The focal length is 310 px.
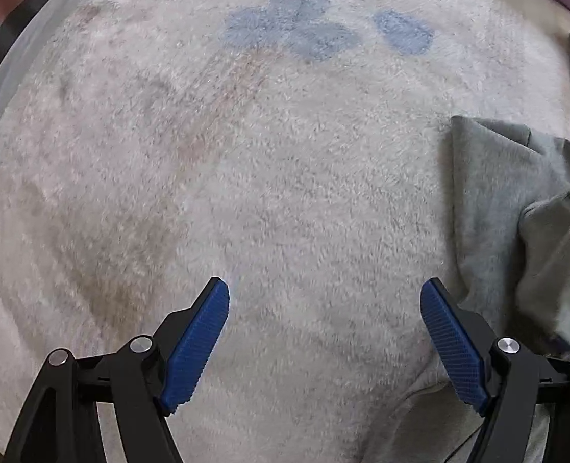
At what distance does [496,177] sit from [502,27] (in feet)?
0.612

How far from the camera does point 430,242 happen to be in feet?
0.616

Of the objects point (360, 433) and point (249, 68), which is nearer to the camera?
point (360, 433)

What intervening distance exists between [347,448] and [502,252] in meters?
0.176

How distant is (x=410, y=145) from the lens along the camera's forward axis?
0.643ft

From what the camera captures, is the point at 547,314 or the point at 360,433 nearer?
the point at 547,314

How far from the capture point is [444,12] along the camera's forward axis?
214 mm

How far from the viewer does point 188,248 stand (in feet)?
0.613

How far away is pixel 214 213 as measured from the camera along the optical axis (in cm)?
18.9

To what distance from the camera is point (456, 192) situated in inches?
7.45

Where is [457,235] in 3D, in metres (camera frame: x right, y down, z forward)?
(0.115, 0.005, 0.186)

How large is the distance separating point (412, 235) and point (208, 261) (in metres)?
0.129

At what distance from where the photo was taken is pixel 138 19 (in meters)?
0.206

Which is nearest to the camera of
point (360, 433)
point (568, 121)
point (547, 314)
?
point (547, 314)

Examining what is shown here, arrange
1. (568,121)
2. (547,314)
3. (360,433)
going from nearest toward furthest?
(547,314)
(360,433)
(568,121)

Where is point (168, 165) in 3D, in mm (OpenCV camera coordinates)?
(-78, -41, 192)

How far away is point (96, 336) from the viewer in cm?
18.0

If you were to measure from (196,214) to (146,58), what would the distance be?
136 millimetres

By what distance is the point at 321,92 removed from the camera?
0.657ft

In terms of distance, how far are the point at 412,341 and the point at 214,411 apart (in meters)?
0.136

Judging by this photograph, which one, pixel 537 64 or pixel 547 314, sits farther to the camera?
pixel 537 64

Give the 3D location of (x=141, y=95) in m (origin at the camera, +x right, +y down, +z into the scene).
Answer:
(-0.109, -0.096, 0.198)

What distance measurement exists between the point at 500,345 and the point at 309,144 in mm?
162
